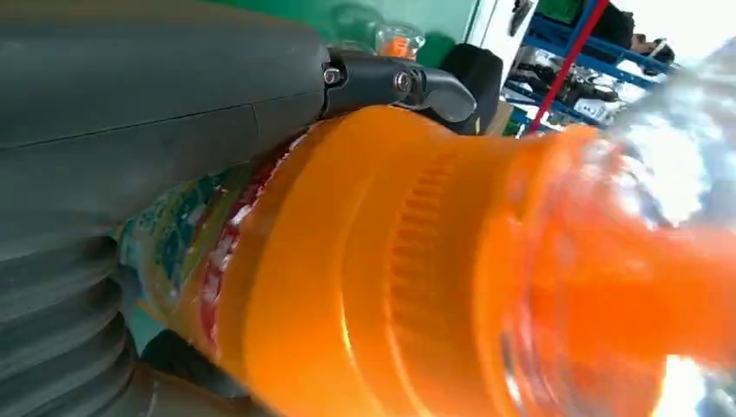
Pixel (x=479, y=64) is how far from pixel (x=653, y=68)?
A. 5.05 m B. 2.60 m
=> B
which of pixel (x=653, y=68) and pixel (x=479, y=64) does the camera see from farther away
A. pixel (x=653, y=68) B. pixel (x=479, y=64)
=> A
